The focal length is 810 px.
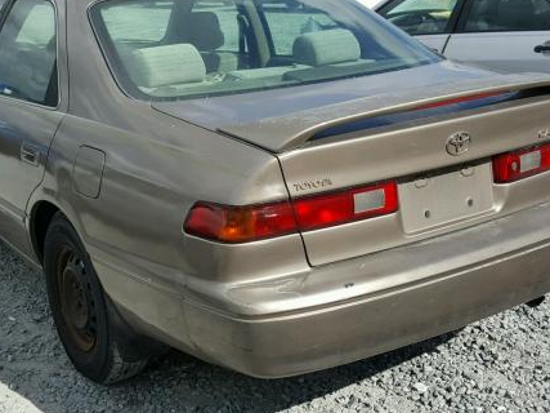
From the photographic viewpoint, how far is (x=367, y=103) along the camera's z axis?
261cm

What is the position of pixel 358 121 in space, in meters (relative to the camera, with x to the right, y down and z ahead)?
(0.26, -0.27, 2.55)

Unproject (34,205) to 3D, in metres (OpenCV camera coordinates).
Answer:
(-0.99, 0.00, 3.31)

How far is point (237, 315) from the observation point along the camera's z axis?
7.74ft

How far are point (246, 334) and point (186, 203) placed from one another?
439mm

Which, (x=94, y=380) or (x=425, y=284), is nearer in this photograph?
(x=425, y=284)

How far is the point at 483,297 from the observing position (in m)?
2.72

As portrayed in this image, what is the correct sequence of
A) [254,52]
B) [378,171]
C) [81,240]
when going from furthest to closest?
[254,52] > [81,240] > [378,171]

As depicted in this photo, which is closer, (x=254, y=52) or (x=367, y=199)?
(x=367, y=199)

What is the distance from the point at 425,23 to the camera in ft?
20.7

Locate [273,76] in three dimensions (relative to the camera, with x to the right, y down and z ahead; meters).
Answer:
(-0.01, -0.52, 3.22)

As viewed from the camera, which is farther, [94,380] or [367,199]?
[94,380]

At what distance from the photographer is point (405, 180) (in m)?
2.59

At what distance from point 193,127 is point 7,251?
101 inches

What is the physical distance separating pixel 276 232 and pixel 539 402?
1338mm

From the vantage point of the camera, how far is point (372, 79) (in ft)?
10.3

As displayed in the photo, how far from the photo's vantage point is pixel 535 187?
2.96 m

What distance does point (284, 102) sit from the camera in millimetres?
2829

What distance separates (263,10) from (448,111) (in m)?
1.31

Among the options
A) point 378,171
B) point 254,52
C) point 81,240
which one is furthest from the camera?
point 254,52

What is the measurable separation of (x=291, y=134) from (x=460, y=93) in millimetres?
672

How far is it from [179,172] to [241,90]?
63 cm

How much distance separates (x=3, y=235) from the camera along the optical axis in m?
3.87
